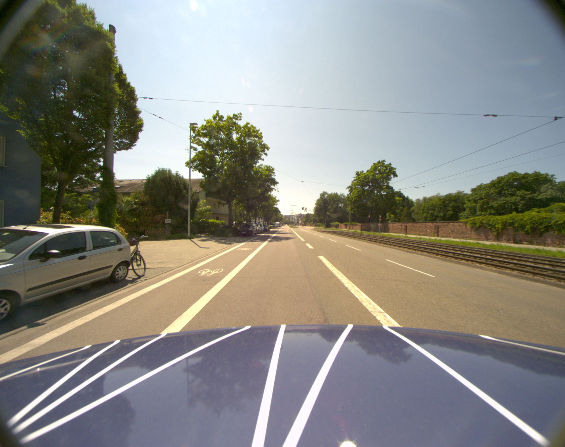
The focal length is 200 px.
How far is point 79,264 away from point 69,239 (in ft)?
1.92

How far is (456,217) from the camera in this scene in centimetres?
7872

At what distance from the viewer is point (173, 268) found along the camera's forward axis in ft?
25.5

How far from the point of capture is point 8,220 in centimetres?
869

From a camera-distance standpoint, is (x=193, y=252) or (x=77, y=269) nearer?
(x=77, y=269)

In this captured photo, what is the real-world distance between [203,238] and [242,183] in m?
9.82

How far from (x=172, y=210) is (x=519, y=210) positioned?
76.6 metres

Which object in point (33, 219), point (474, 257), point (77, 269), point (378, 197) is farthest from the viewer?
point (378, 197)

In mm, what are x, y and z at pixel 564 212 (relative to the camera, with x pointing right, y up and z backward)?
(21945, 996, -15494)

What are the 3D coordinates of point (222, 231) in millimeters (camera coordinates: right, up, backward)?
(-6707, -663, -21809)

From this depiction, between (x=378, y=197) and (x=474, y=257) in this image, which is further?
(x=378, y=197)

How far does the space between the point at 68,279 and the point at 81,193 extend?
28.1 metres

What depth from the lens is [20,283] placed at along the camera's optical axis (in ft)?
10.8

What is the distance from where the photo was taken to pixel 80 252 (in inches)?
170

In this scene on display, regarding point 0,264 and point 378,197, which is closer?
point 0,264

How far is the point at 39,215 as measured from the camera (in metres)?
9.76

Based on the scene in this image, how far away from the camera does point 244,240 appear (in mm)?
19184

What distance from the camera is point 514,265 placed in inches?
401

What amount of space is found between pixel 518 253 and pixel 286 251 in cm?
1481

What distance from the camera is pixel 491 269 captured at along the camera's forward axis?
9.43 meters

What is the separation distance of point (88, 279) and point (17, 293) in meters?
1.12

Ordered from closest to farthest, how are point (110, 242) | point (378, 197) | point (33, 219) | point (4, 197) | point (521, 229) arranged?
point (110, 242) < point (4, 197) < point (33, 219) < point (521, 229) < point (378, 197)

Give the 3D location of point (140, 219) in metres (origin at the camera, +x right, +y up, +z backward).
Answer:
(-13.39, 0.57, -18.55)
